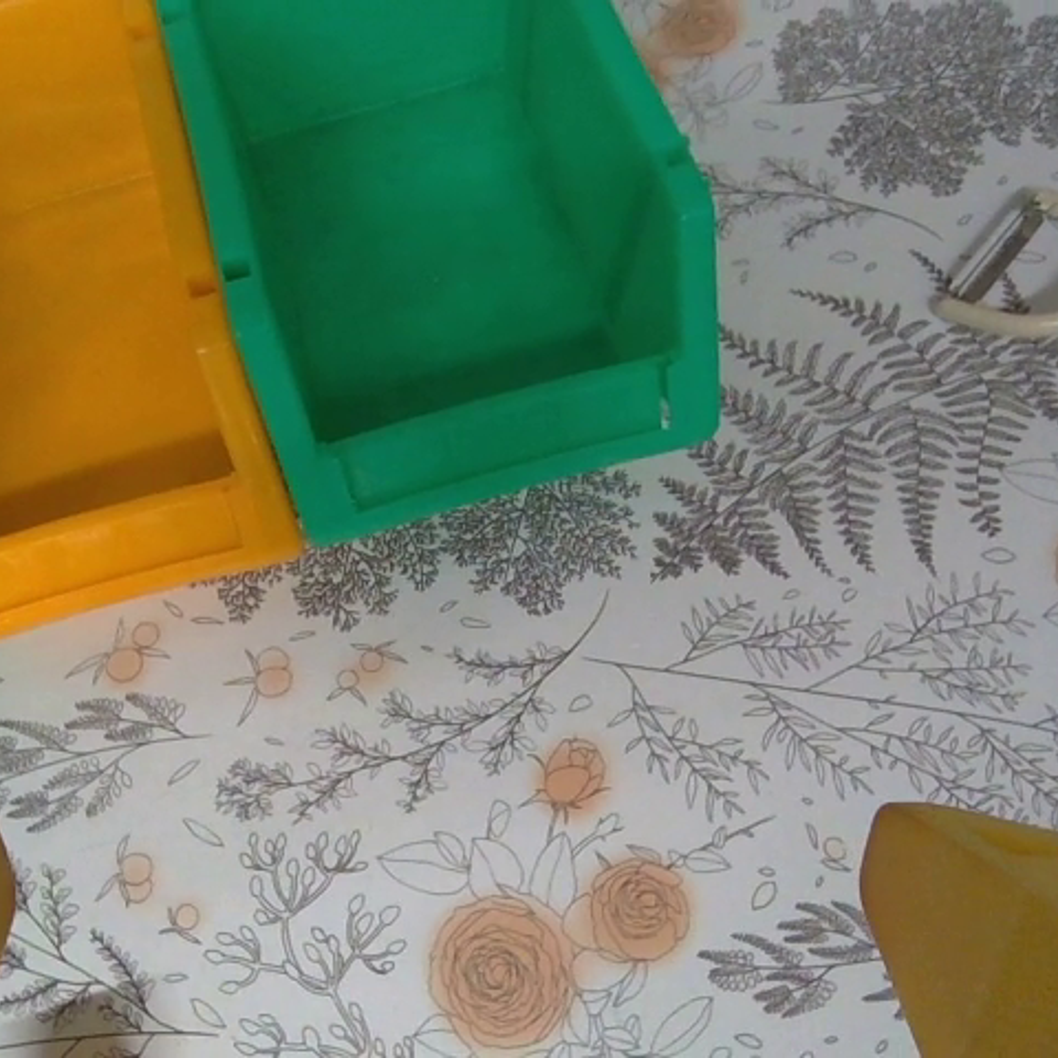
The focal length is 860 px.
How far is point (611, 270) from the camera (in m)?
0.266
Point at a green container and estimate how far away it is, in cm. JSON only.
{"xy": [457, 199], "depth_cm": 30.4}
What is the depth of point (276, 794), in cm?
25.1
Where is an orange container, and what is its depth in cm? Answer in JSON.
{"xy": [7, 435], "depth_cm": 28.8}
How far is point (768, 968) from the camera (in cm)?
22.8
